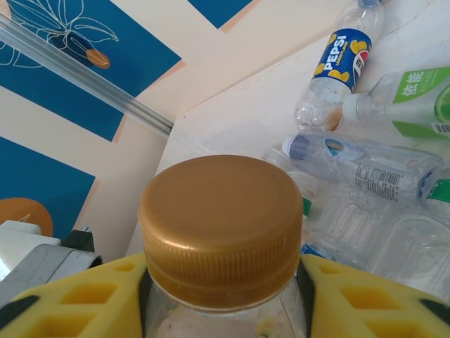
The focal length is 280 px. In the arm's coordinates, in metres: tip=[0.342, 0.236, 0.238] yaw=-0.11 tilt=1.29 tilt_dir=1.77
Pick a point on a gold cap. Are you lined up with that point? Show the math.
Gold cap: at (221, 225)
Where the gripper would land, going straight down: (405, 332)
Offset right in the image: about 0.022 m, ignoring height (the point only appears left of the landing spot because of the viewpoint)
Offset up in the image: about -0.002 m
Image right, in the arm's axes = (cos(yaw), sin(yaw)) = (cos(-0.11), sin(-0.11)) = (0.994, -0.110)
Image up, in the arm's axes = (-sin(yaw), cos(yaw)) = (0.110, 0.994)
Move = offset right * image right + offset up * image up = 0.022 * (0.994, -0.110) + (-0.002) * (0.110, 0.994) = (0.022, -0.004) m
New position = tip + move = (0.342, 0.236) + (0.022, -0.004) = (0.364, 0.232) m
Distance to move = sqrt(0.022^2 + (-0.004)^2) = 0.022 m
Lined up (within 0.02 m)? 0.022 >= 0.02, so no
